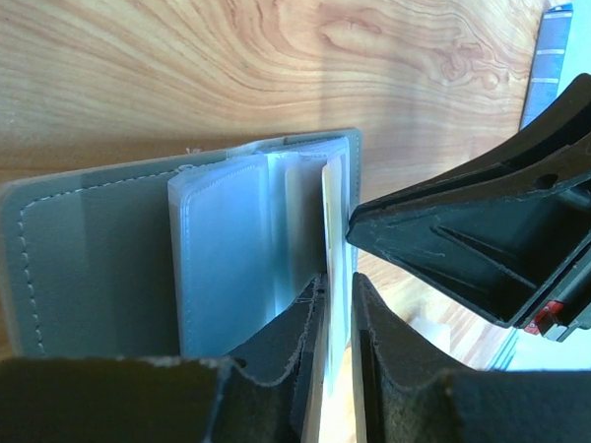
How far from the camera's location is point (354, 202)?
199 millimetres

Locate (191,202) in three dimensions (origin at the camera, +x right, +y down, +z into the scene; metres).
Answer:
(-0.027, -0.005, 0.117)

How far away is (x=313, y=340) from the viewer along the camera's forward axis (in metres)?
0.087

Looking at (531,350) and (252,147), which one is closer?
(252,147)

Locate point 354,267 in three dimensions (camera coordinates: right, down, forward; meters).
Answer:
(0.028, 0.022, 0.201)

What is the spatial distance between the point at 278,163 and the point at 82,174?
0.195 feet

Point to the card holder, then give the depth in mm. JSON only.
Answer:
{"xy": [85, 256], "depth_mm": 112}

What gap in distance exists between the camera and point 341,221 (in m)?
0.174

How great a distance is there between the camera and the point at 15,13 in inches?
3.79

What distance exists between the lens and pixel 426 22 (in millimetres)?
237

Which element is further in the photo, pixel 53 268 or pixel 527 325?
pixel 527 325

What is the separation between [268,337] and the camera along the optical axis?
8.8cm

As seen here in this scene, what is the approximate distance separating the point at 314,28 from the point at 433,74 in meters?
0.119

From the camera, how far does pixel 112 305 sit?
0.390 ft

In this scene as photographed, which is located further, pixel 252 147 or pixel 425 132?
pixel 425 132

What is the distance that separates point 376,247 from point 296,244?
4.2 cm

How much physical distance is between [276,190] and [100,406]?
116 mm

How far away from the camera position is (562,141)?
0.530 feet
